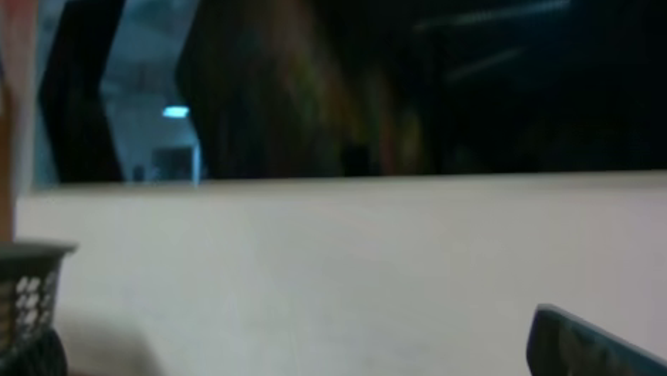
**Question:** Work out how far the spot at x=284, y=88 is from the camera's viewpoint. Give it in mm.
**Answer:** 721

**Question:** Work out how far the spot at x=30, y=67 is from the camera's viewpoint. Give it in mm.
**Answer:** 978

**Question:** Work out how far the spot at x=105, y=24 is from the camera's viewpoint. Give it in mm.
**Answer:** 889

**Question:** Work out how far the spot at x=467, y=30 is from the camera's viewpoint. Give it in mm.
**Answer:** 620

**Question:** Work out how far the spot at x=65, y=95 is from the camera's viewpoint. Give it in mm.
**Answer:** 930

